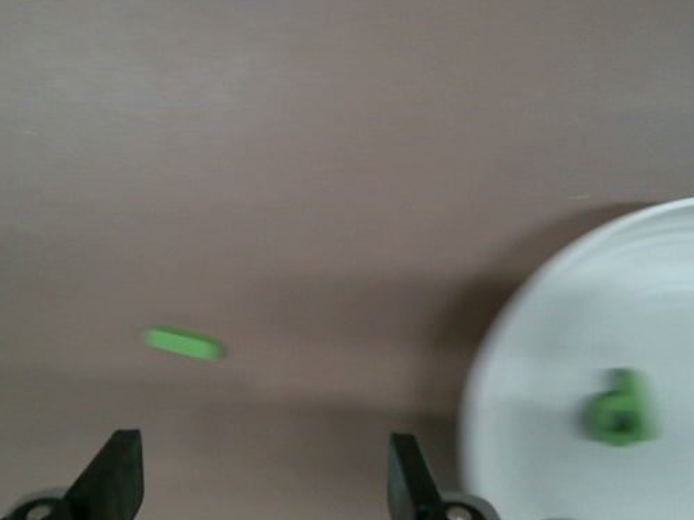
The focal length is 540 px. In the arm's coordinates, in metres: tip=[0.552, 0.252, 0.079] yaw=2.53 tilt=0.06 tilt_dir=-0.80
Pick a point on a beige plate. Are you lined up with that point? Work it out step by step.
Beige plate: pixel (690, 314)
Where the gripper would land: (289, 369)
Gap right in the image ≈ 0.175 m
Gap up in the image ≈ 0.026 m
Image right, in the arm's axes = (cos(yaw), sin(yaw)) = (cos(2.53), sin(2.53)) = (-0.819, 0.574)
Image up, in the arm's axes = (-sin(yaw), cos(yaw)) = (-0.574, -0.819)
Move = gap right × image right + gap up × image up = 0.175 × (-0.819, 0.574) + 0.026 × (-0.574, -0.819) = (-0.158, 0.079) m
New position = tip + move = (0.552, 0.252) + (-0.158, 0.079) = (0.394, 0.331) m
Distance to move = √((-0.158)² + 0.079²) = 0.177 m
Lined up (within 0.02 m)? 0.177 ≥ 0.02, so no
